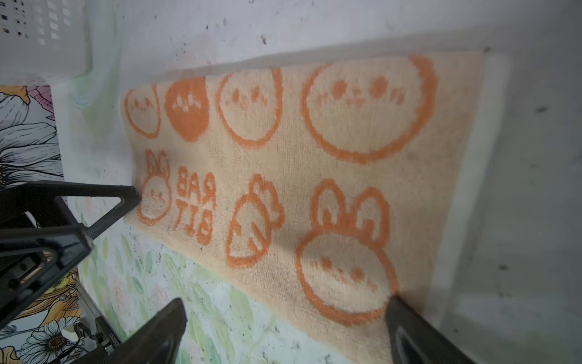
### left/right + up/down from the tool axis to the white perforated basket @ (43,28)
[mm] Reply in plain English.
Slide 282 mm left and 142 mm up.

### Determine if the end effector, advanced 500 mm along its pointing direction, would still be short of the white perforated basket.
No

